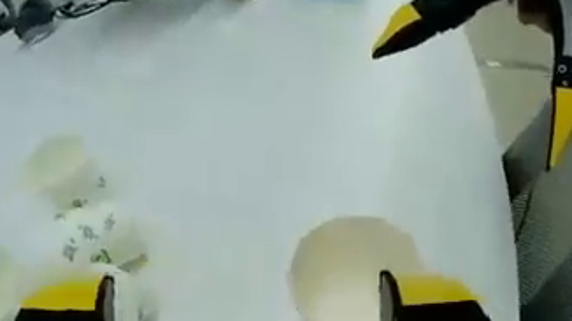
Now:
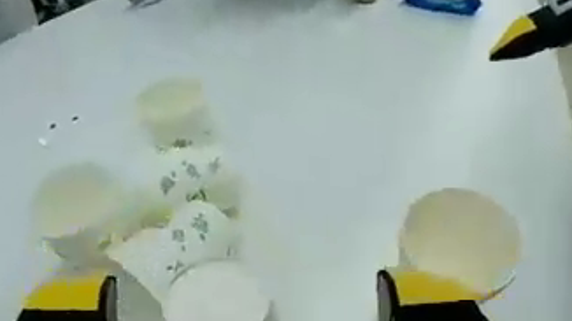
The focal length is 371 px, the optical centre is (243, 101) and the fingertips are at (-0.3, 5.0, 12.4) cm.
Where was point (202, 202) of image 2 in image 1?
[105, 264]
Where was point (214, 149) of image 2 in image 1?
[108, 204]
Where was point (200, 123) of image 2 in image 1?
[91, 179]
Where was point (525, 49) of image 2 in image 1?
[413, 39]
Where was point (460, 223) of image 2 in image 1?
[354, 254]
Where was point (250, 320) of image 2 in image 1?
out of view
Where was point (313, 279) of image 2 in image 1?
[229, 316]
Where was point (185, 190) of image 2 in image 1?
[88, 252]
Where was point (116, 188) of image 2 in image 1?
[22, 269]
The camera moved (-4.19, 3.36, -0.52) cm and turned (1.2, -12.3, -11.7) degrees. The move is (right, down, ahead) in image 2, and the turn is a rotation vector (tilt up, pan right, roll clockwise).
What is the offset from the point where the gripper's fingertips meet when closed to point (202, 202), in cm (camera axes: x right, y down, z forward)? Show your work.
Same point in image 1: (105, 264)
Lens distortion: too large to triangulate
Depth ~ 26.1 cm
Right of the camera ~ -3.0 cm
Down from the camera ~ 7.3 cm
From the fingertips = (right, down, depth) - fingertips = (-3.0, 7.3, 26.1) - (-0.3, 5.0, 12.4) = (-2.7, 2.3, 13.7) cm
Between the fingers? no
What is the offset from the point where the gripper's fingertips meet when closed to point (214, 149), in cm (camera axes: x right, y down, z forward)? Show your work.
Same point in image 1: (108, 204)
Lens distortion: too large to triangulate
Depth ~ 30.8 cm
Right of the camera = (x - centre x) * depth / focal length = (214 - 243) * 30.8 / 371 = -2.4 cm
Down from the camera = (y - centre y) * depth / focal length = (149 - 101) * 30.8 / 371 = 4.0 cm
From the fingertips = (right, down, depth) - fingertips = (-2.4, 4.0, 30.8) - (-0.3, 5.0, 12.4) = (-2.1, -1.0, 18.4) cm
Between the fingers? no
